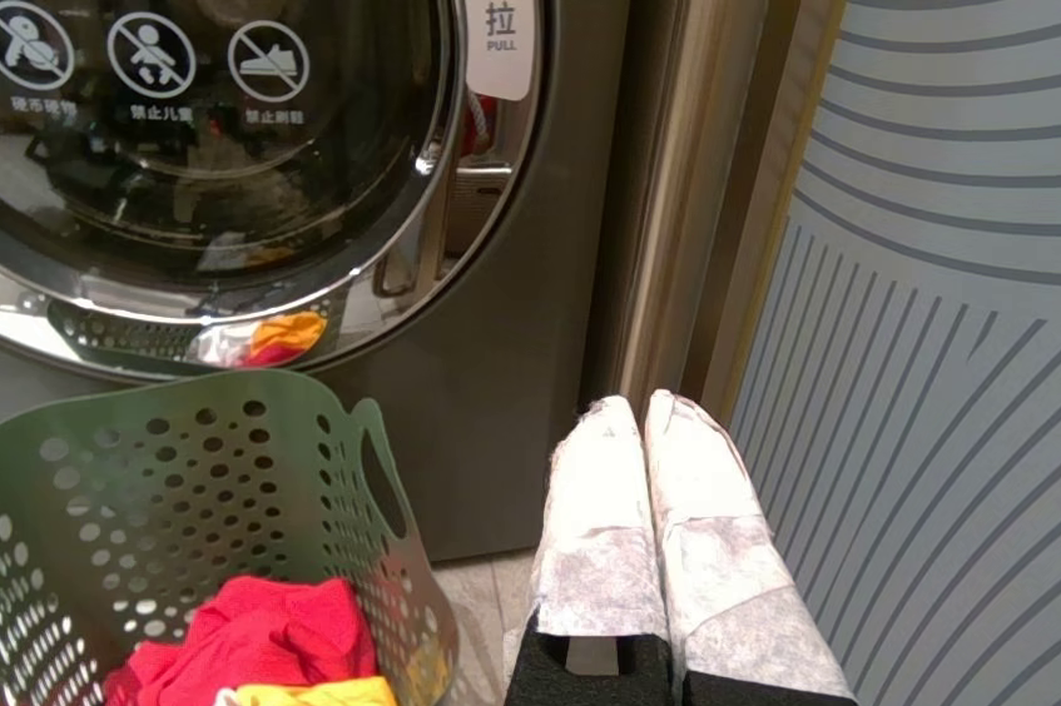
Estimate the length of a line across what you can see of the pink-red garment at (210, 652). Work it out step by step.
Actual size: about 23.5 cm
Edge pixels: (105, 681), (360, 611)
Apparent size = sqrt((360 - 105)^2 + (681 - 611)^2) = 264 px
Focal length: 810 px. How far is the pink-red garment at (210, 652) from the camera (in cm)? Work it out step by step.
Depth = focal length * actual size / apparent size = 810 * 23.5 / 264 = 72.1 cm
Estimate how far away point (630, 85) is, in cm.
65.9
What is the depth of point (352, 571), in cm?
74.3
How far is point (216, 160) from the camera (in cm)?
59.6
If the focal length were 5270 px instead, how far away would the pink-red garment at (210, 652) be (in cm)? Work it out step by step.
Depth = focal length * actual size / apparent size = 5270 * 23.5 / 264 = 469.1 cm
